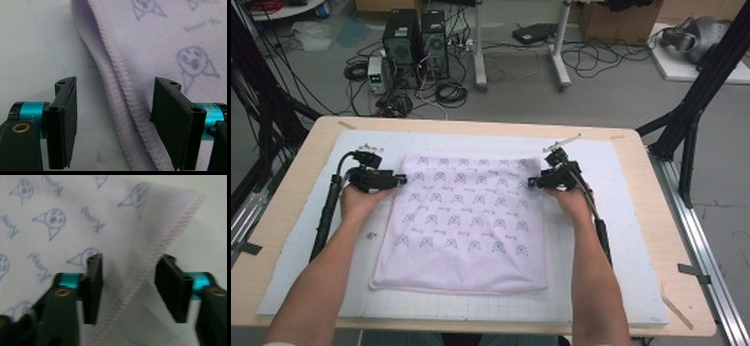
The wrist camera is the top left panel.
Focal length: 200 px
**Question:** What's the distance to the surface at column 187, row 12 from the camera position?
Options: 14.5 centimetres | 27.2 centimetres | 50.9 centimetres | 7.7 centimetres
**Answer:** 14.5 centimetres

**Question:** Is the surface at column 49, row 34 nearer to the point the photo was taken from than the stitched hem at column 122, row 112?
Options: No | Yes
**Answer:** No

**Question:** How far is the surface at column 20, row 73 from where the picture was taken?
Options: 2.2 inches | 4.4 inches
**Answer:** 4.4 inches

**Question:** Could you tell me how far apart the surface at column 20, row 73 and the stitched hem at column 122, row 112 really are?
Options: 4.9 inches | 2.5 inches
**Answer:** 2.5 inches

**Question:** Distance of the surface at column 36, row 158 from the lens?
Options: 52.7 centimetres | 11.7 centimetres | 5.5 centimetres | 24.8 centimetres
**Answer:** 5.5 centimetres

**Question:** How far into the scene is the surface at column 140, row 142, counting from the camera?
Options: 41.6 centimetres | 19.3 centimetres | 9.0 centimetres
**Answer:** 9.0 centimetres

